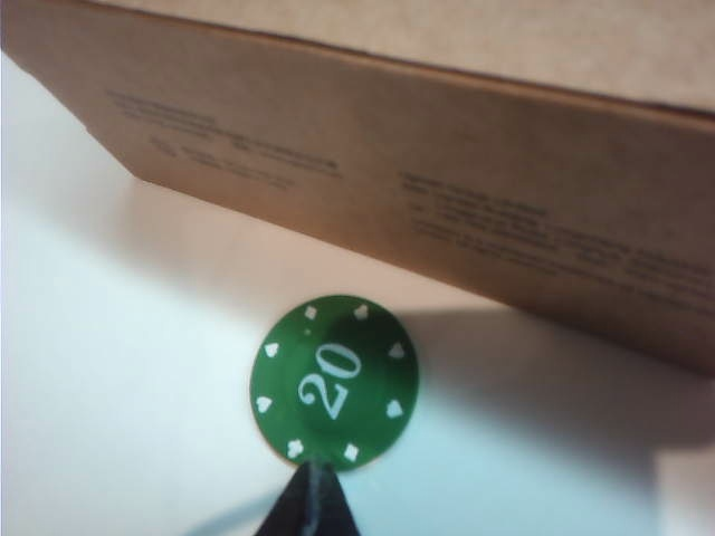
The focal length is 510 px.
the brown rectangular box located at (448, 169) distance from lens	0.073 m
camera depth of the green chip located at (333, 381)	0.113 m
the spot at pixel (410, 92) or the spot at pixel (694, 459) nearer camera	the spot at pixel (410, 92)
the brown rectangular box located at (448, 169) to the green chip located at (333, 381) straight line	0.060 m
